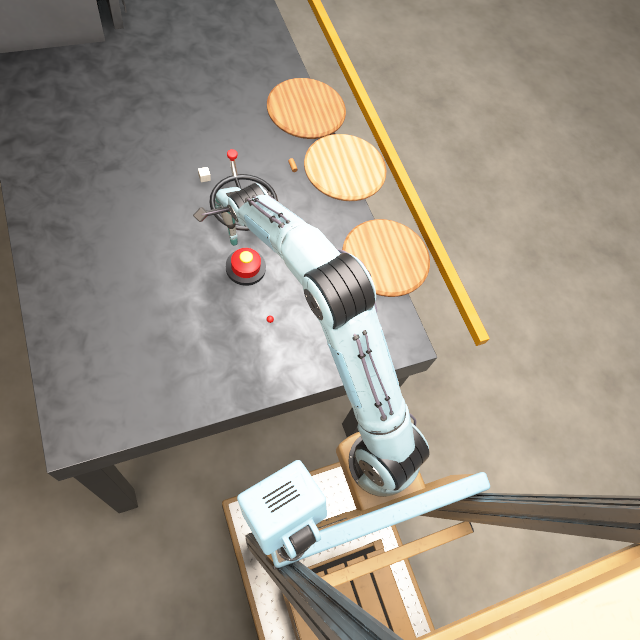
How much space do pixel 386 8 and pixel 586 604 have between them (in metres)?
3.73

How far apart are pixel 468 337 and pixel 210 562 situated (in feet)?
4.70

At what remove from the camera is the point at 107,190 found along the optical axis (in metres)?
1.65

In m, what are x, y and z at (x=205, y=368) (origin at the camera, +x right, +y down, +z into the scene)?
(-0.289, 0.122, 1.462)

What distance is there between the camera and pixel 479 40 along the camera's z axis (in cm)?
354.0

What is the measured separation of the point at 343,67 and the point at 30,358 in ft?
4.47

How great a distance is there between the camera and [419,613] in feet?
6.35

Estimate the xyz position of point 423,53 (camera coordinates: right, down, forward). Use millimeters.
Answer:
(611, -1573, 3418)

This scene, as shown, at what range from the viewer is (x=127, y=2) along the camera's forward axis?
200.1cm

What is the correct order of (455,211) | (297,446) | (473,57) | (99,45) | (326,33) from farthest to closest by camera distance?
(473,57) > (455,211) > (297,446) > (326,33) > (99,45)

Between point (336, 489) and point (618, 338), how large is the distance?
158.5cm

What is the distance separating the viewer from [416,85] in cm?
329.1

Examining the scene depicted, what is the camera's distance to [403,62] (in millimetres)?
3360

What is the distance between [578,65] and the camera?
11.699ft

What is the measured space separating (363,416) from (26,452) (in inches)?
63.42

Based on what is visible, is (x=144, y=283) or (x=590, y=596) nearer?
(x=590, y=596)

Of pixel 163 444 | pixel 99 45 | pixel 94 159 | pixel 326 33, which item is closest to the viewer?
pixel 163 444

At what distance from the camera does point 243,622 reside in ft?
6.57

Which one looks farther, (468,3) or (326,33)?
(468,3)

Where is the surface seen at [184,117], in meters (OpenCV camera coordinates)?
(-0.424, -0.633, 1.811)

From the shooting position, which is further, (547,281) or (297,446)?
(547,281)

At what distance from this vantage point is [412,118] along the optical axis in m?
3.17

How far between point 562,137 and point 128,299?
8.999 ft
